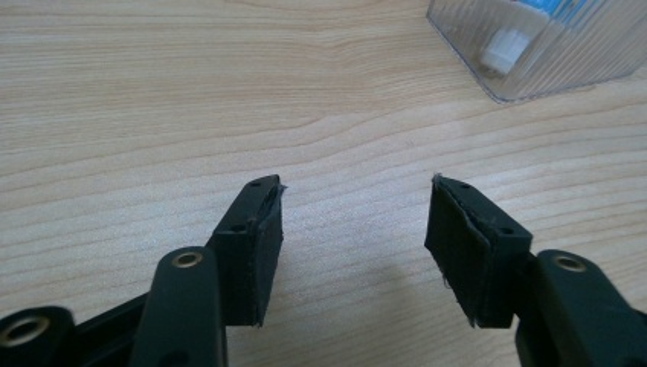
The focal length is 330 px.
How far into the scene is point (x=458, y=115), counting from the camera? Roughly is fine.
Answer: 161 mm
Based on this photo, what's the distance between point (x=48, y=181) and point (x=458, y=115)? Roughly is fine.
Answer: 175 mm
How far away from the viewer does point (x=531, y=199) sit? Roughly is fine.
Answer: 140 mm
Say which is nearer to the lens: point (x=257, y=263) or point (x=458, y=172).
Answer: point (x=257, y=263)
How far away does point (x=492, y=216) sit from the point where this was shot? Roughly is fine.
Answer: 76 mm
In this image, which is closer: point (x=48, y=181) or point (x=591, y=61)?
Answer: point (x=48, y=181)
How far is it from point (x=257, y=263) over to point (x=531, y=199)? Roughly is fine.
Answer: 123 mm
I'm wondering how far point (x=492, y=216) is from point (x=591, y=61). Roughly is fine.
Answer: 139 mm
